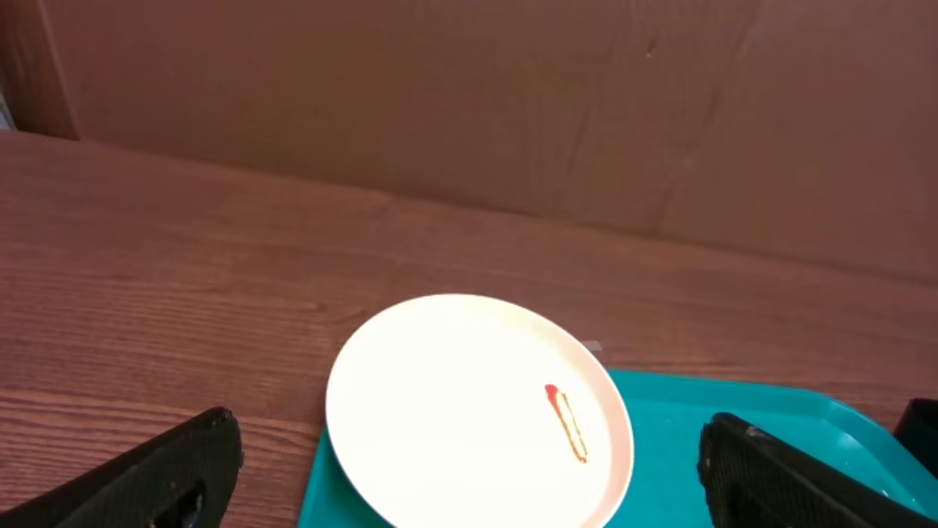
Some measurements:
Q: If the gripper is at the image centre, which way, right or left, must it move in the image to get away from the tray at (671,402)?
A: left
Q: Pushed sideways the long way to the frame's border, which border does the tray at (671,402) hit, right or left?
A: left
